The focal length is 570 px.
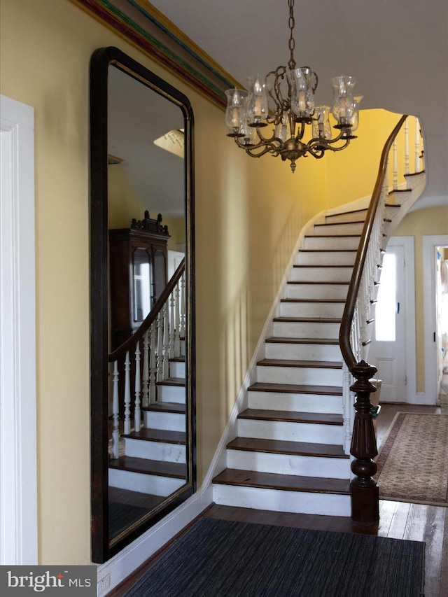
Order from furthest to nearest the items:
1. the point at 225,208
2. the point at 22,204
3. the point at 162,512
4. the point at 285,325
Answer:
the point at 285,325 → the point at 225,208 → the point at 162,512 → the point at 22,204

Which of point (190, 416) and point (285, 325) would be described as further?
point (285, 325)

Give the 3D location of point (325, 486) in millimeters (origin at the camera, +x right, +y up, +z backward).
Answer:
(678, -1261, -3805)

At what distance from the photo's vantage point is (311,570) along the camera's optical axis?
299 cm

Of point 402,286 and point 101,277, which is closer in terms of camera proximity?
point 101,277

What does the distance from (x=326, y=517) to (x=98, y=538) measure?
1.71 meters

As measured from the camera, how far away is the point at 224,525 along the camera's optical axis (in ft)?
11.8

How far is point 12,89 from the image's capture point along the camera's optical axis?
7.14 ft

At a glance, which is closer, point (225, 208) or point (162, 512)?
point (162, 512)

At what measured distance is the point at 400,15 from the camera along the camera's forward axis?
3133 millimetres

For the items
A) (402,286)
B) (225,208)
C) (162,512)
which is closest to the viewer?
(162,512)

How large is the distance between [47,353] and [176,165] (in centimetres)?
156

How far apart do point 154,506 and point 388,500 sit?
5.80ft

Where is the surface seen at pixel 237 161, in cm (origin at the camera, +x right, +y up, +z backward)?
(11, 111, -459)

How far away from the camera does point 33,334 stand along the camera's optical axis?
7.43 ft

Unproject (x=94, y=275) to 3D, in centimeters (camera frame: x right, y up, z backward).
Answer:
(-60, 11, -262)

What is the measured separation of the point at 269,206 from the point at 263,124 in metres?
3.10

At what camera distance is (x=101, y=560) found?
2.62 metres

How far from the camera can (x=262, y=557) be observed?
313cm

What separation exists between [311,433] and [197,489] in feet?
3.38

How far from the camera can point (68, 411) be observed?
8.18 ft

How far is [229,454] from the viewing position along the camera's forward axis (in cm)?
426

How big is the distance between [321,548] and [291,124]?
7.64ft
